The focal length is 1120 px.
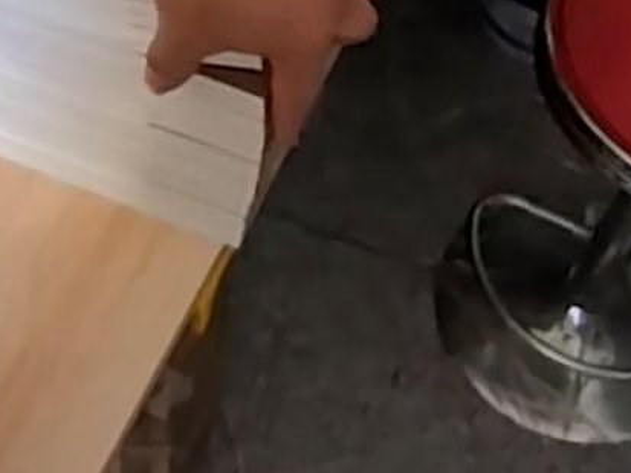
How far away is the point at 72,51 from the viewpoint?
0.526m

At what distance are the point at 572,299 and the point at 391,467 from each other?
32.7 cm

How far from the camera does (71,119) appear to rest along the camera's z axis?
1.889ft

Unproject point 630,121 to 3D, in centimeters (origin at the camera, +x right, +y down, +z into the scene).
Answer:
(28.9, -10.7, 102.6)

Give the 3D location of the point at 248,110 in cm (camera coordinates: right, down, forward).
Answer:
(-3.1, -5.9, 51.7)

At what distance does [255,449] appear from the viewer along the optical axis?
54.81 inches

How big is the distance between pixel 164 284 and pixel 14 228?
92 mm

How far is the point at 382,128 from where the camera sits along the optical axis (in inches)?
66.23

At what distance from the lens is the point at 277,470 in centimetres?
138.7

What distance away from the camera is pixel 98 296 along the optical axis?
60.4 centimetres

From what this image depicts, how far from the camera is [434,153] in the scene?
5.332ft

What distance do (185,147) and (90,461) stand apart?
16.1cm

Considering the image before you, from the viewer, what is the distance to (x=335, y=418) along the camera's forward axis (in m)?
1.477

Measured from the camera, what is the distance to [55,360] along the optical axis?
0.584m

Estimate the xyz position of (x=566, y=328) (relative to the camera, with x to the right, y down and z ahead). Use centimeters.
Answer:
(32.6, 11.8, 146.9)
